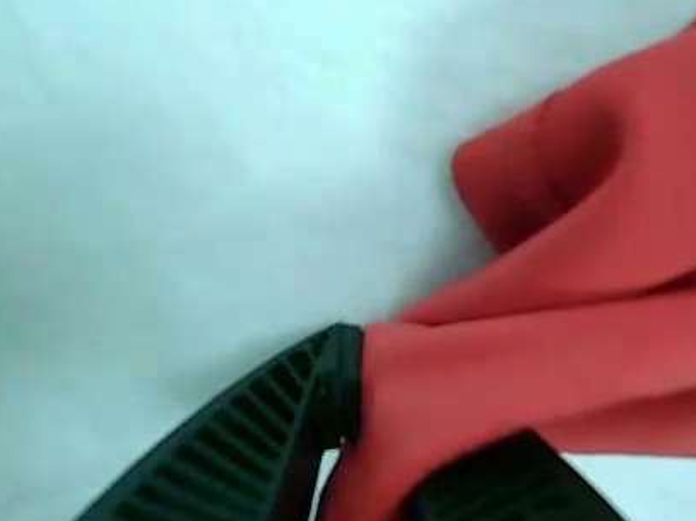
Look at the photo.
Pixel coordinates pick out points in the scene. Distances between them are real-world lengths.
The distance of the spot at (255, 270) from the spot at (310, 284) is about 9 millimeters.
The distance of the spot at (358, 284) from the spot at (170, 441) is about 38 millimeters.
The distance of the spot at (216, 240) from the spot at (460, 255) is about 38 millimeters.
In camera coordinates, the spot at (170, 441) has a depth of 102 millimeters.
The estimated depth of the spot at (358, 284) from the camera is 124 millimeters.
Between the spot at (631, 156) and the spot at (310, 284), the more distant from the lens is the spot at (310, 284).
